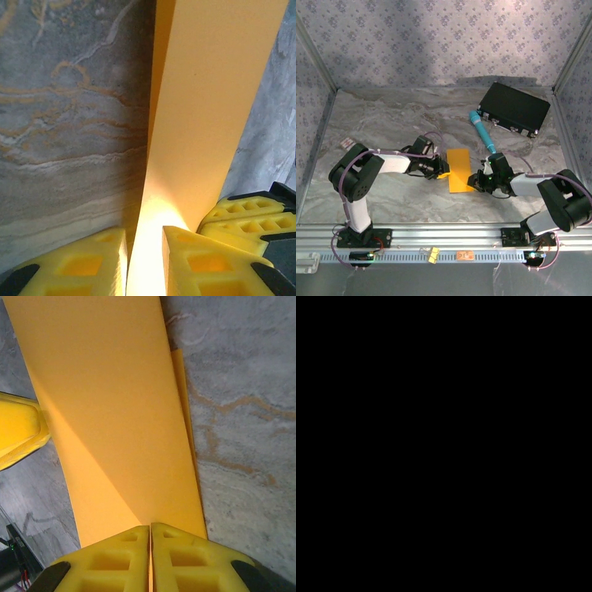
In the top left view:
[request] Which way should I jog the tool to line it up with the paper near (211, 92), left or right?
A) left
B) right
[reply] B
[request] how far in front of the tool tip is the paper near (211, 92), along the approach
A) 6.2cm
B) 10.3cm
C) 3.8cm
D) 2.3cm
[reply] C
[request] Gripper vs the paper near (211, 92) in the camera picture: move up or move down to point straight at it?
A) down
B) up
[reply] B
